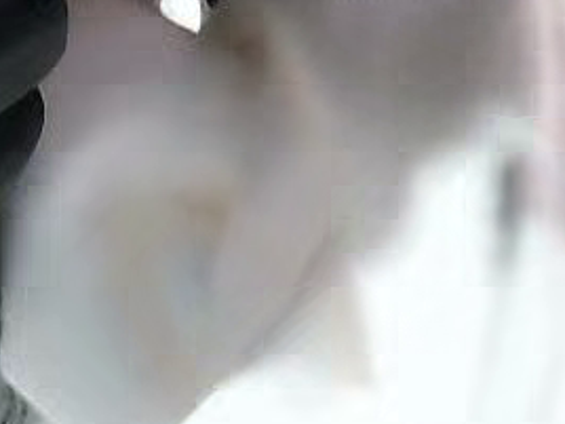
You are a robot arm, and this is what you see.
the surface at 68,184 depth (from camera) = 0.06 m
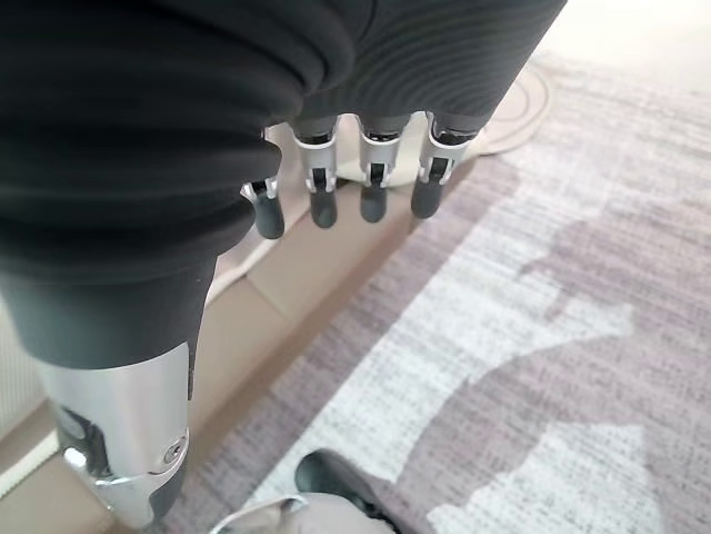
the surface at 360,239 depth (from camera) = 0.43 m
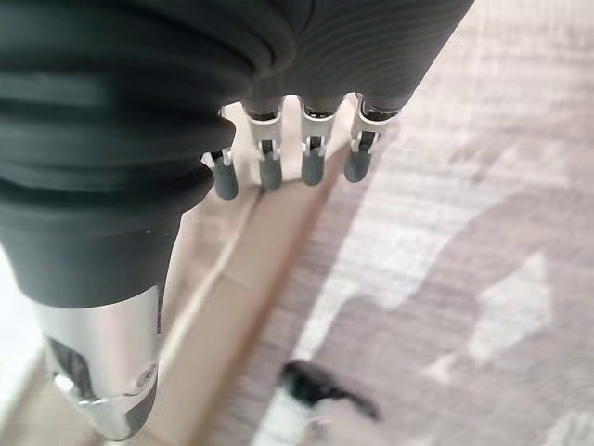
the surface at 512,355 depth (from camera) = 0.57 m
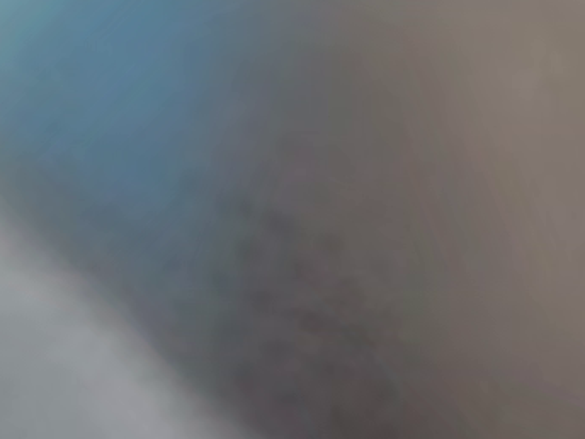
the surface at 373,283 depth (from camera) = 0.08 m
